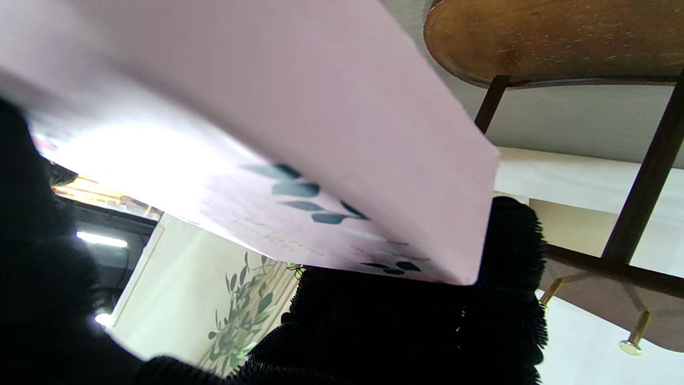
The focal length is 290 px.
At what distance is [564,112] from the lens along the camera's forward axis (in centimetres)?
31.7

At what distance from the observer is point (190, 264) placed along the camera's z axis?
2.949 ft

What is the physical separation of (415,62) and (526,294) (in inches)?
3.08

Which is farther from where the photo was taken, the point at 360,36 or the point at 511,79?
the point at 511,79

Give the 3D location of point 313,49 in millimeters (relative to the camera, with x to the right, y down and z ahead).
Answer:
(-4, -29, 54)

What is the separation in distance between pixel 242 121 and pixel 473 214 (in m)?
0.07

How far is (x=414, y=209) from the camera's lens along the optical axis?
0.07 metres

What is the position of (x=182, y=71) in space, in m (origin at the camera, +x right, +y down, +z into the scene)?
(-0.023, -0.020, 0.043)

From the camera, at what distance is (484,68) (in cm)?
29.0

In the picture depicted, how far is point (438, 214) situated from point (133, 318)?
45.17 inches

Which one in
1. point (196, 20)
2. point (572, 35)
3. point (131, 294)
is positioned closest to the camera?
point (196, 20)

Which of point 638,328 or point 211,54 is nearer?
point 211,54

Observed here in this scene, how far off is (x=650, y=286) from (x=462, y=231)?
0.534 feet

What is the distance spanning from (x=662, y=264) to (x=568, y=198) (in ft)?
0.38

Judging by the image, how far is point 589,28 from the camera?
0.643 ft

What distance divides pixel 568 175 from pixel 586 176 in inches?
0.76

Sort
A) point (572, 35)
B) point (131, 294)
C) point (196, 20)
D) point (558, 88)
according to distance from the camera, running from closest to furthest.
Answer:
point (196, 20) < point (572, 35) < point (558, 88) < point (131, 294)

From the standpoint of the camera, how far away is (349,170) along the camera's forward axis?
0.196 feet

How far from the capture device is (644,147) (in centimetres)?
31.3

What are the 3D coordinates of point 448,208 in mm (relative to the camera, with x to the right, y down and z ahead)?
(30, 1, 77)

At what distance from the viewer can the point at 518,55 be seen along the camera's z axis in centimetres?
25.2

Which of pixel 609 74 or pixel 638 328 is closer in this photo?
pixel 638 328

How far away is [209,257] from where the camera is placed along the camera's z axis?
34.68 inches
